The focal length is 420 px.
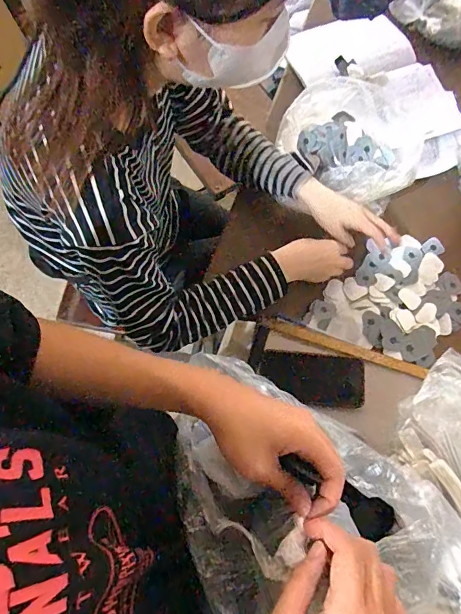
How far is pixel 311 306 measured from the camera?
2.314ft

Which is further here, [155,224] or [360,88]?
[360,88]

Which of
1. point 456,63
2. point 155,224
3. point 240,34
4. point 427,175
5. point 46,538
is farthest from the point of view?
point 456,63

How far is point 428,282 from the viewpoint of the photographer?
0.737 metres

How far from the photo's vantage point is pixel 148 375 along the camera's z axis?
364 mm

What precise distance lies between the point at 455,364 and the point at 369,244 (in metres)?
0.259

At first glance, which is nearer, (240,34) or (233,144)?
(240,34)

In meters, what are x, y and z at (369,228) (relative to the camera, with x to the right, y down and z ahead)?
(0.243, -0.137, 0.728)

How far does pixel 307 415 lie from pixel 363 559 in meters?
0.111

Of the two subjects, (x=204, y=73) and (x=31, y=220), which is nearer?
(x=204, y=73)

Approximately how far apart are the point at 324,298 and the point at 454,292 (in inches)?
9.25

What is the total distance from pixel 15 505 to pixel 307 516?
0.221 meters

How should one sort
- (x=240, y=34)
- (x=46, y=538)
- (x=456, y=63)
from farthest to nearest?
(x=456, y=63) → (x=240, y=34) → (x=46, y=538)

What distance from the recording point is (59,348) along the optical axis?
0.364 m

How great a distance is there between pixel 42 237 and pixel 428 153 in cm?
72.3

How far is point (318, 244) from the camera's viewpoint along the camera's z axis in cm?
66.5

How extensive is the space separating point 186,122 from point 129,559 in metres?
0.655

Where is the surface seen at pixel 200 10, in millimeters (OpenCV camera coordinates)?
(-25, -244, 343)

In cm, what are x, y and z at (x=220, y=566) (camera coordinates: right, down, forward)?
(-0.8, 22.5, 36.3)

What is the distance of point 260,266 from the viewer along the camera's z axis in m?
0.666

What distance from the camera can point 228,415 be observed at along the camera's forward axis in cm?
34.4

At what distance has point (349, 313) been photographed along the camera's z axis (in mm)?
702

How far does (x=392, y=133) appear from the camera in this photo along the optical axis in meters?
0.812
